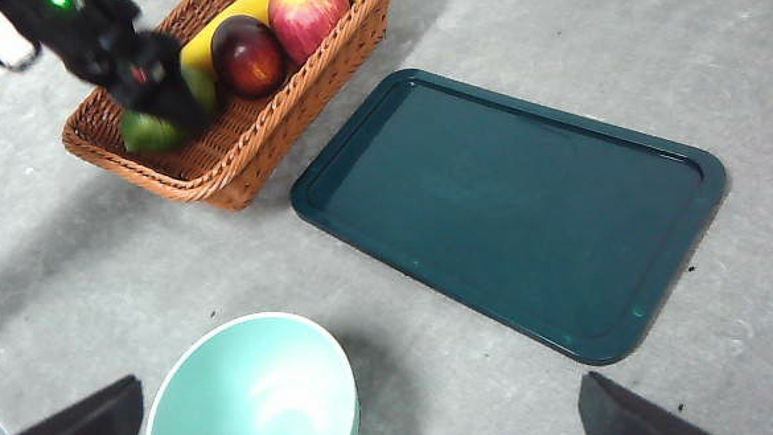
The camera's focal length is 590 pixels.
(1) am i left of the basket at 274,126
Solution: No
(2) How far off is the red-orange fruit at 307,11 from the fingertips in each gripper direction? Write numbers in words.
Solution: Forty-three millimetres left, then seventy-seven millimetres up, then four hundred fourteen millimetres forward
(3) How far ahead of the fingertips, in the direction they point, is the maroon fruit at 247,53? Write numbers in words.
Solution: Four hundred twelve millimetres
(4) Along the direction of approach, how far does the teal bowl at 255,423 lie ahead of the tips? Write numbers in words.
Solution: Two hundred four millimetres
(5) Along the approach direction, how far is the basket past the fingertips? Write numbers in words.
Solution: Three hundred thirty-six millimetres
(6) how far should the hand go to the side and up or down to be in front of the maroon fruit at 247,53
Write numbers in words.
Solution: Ninety-three millimetres left, then forty-five millimetres up
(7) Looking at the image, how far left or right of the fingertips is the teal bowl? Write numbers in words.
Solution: Sixty-six millimetres left
